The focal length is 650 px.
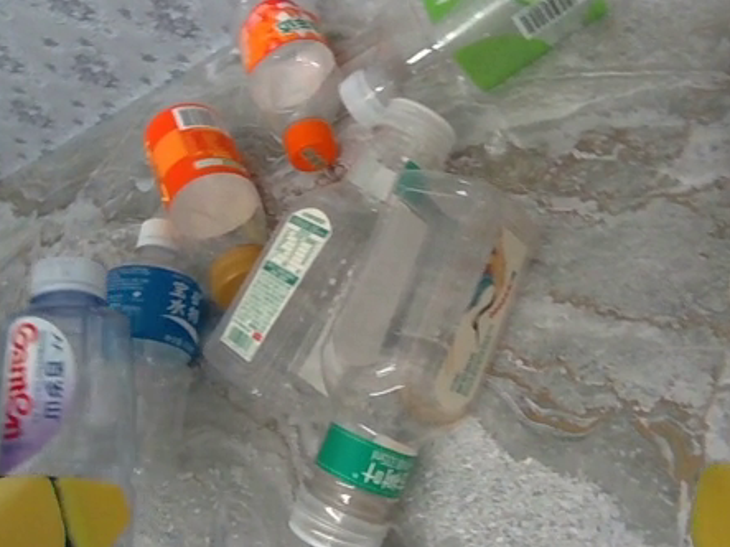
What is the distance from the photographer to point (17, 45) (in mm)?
583

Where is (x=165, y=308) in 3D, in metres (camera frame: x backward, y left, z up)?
(-0.378, 0.117, -0.021)

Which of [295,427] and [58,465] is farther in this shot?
[295,427]

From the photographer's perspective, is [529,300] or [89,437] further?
[529,300]

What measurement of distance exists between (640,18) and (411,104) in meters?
0.12

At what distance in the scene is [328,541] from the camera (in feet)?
0.84

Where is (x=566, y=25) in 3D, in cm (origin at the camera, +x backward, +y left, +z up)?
(-31.0, -9.8, 12.1)

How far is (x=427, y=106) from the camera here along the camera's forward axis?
335 mm

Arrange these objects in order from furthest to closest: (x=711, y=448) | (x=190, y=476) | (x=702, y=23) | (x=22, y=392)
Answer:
1. (x=190, y=476)
2. (x=702, y=23)
3. (x=22, y=392)
4. (x=711, y=448)

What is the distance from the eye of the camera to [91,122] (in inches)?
26.91

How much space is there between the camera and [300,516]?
0.27 m

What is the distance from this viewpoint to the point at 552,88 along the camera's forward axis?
323 millimetres

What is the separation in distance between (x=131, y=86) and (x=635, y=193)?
20.36 inches

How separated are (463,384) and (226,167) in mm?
212

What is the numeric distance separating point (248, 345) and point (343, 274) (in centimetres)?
5.5

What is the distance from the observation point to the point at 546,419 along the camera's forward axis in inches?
10.47

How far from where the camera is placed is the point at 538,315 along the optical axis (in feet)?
0.93
